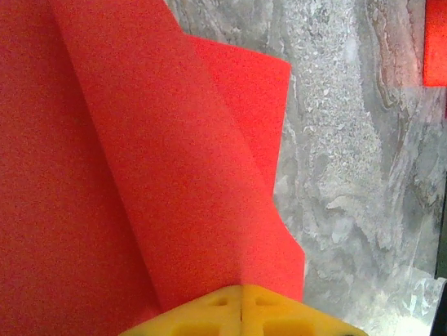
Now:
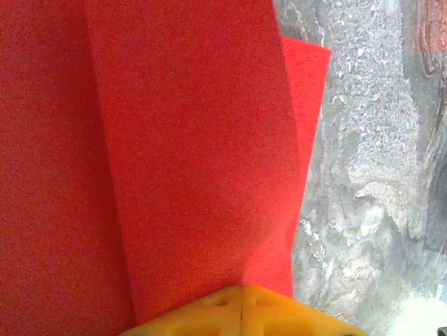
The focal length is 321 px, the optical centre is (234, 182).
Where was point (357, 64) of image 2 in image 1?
[324, 101]
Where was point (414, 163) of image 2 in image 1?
[379, 182]
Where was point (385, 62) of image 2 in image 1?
[347, 99]
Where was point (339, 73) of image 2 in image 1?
[309, 109]
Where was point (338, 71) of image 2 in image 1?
[308, 107]
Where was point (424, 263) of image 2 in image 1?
[395, 273]
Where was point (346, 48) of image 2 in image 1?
[314, 90]
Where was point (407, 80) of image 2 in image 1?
[368, 113]
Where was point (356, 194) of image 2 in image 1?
[326, 206]
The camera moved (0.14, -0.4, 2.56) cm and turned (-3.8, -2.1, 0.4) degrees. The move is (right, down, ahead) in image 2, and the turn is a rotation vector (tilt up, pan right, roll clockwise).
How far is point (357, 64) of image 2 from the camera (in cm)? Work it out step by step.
In image 1: (324, 101)
Lens distortion: small
Without the rotation = (324, 101) rotated by (3.8, 2.1, -0.4) degrees = (338, 76)
Shift in x = 338 - 357 = -19 px
Pixels from centre = 338 - 234 = 104 px
Depth = (focal length * move right - pixels from centre * move ahead) / shift = (321 * 0.14 - 104 * 2.56) / (-19) = (44.94 - 266.24) / (-19) = -221.3 / (-19) = 11.6 cm
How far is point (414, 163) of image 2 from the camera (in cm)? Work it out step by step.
In image 1: (379, 182)
Lens distortion: small
Without the rotation = (379, 182) rotated by (3.8, 2.1, -0.4) degrees = (394, 159)
Shift in x = 394 - 414 = -20 px
Pixels from centre = 394 - 234 = 160 px
Depth = (focal length * move right - pixels from centre * move ahead) / shift = (321 * 0.14 - 160 * 2.56) / (-20) = (44.94 - 409.6) / (-20) = -364.66 / (-20) = 18.2 cm
